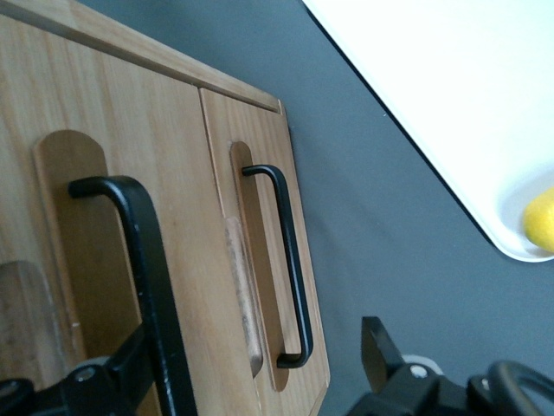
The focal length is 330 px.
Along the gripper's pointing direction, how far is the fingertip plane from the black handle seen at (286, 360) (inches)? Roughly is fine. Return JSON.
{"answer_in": 4}

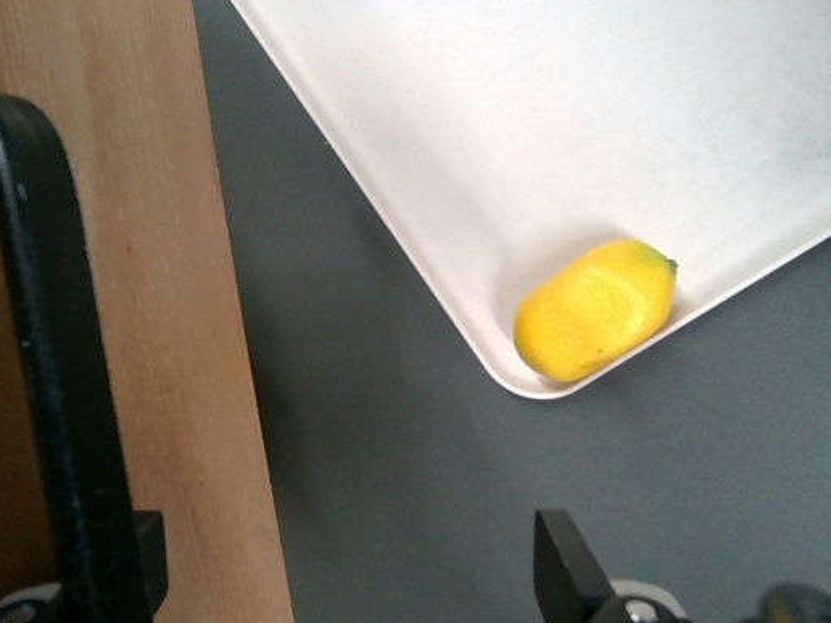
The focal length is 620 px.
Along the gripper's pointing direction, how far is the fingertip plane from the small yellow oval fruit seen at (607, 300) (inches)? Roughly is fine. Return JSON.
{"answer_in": 5}

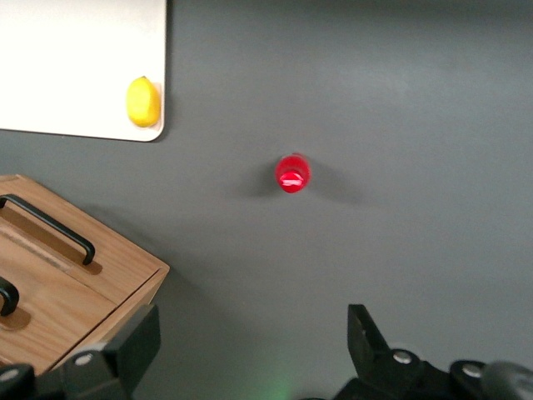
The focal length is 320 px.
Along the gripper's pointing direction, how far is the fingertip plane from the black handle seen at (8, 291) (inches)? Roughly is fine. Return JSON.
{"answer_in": 7}

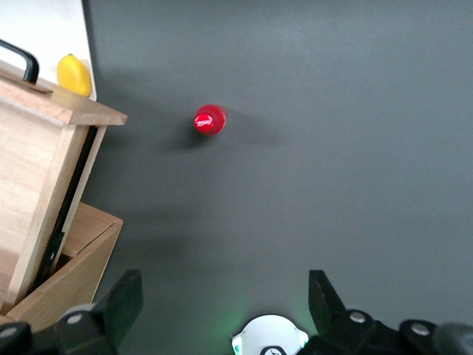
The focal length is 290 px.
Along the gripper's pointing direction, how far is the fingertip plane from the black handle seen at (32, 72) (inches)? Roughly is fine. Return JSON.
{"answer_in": 7}

